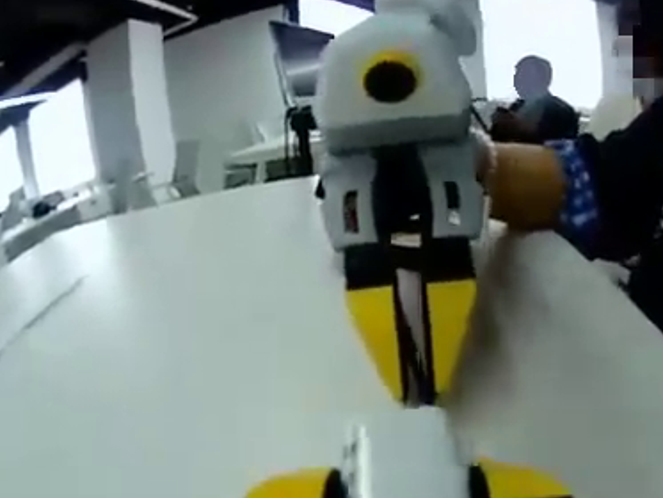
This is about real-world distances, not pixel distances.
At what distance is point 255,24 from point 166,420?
5314 mm

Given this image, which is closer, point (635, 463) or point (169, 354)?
point (635, 463)

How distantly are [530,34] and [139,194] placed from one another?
4.554 metres

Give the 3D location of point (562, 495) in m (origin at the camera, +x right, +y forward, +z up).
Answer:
(0.054, 0.063, -0.059)

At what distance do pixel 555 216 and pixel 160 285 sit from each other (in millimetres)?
398

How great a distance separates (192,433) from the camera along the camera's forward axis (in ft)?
0.518

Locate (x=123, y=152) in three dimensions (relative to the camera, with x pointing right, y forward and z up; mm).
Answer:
(-2521, 3892, 1201)

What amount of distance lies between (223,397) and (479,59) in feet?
15.560

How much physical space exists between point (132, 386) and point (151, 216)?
2.113 ft

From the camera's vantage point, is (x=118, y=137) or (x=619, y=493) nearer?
(x=619, y=493)

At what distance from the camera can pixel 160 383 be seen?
0.199 m

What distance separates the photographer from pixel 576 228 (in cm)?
30.9

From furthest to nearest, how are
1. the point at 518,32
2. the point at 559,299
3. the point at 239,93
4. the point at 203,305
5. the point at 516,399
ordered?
the point at 239,93, the point at 518,32, the point at 203,305, the point at 559,299, the point at 516,399

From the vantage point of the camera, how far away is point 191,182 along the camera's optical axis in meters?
3.256

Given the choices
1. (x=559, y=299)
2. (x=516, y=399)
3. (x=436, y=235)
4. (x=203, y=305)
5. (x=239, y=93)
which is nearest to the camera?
(x=516, y=399)

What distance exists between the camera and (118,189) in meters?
2.575

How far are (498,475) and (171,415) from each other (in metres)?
0.162

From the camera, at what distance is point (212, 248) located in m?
0.436

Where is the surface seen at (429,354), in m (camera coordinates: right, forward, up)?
(0.043, 0.158, -0.047)

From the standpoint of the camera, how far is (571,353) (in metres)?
0.159

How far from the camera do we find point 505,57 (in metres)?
3.780

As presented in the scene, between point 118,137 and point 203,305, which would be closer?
point 203,305

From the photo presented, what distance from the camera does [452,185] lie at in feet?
0.575
